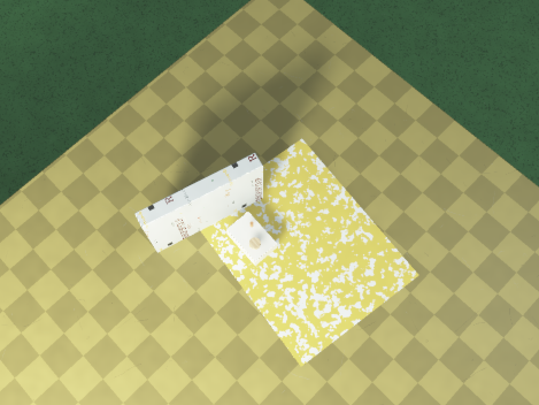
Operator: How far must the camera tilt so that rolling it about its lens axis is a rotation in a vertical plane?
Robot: 70°
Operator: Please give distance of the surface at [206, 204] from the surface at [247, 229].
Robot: 0.09 metres
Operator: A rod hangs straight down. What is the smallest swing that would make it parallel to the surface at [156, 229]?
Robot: 0°
